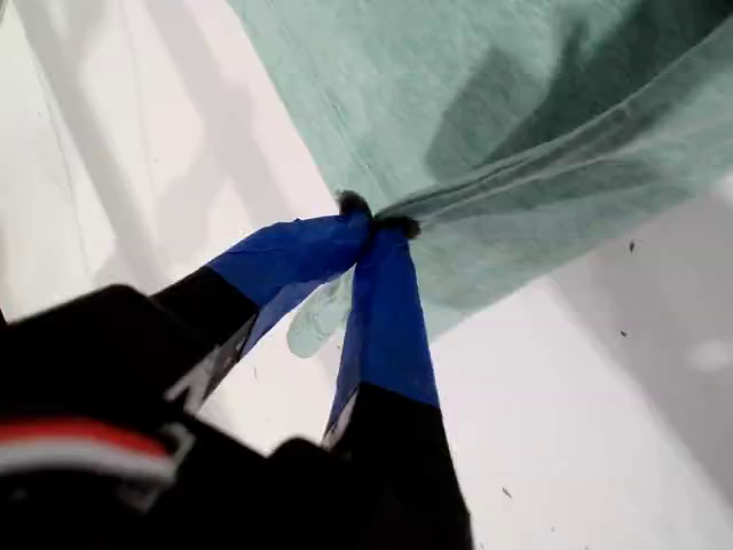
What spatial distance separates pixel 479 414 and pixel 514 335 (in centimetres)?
4.7

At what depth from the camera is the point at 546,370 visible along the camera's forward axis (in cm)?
22.6

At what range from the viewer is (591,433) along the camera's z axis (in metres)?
0.221

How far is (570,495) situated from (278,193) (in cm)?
21.1

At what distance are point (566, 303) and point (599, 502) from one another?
84 mm

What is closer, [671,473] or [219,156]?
[671,473]

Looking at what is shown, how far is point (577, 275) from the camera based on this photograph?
0.683 feet

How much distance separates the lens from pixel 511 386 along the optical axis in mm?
240

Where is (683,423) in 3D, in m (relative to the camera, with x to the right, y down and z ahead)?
(0.111, 0.051, 0.197)

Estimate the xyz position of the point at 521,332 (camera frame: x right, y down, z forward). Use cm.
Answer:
(6.5, 2.4, 22.9)

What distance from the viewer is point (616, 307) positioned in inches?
7.96

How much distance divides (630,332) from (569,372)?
0.030 meters

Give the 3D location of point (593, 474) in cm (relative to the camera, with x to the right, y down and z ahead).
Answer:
(9.2, 8.0, 22.6)

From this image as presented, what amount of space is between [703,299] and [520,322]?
65 millimetres

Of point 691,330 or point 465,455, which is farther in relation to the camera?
point 465,455

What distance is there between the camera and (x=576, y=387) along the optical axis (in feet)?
0.720

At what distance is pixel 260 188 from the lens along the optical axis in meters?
0.331

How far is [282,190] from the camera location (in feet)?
1.043

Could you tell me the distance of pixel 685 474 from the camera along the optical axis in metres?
0.202

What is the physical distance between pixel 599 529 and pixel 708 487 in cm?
5.1
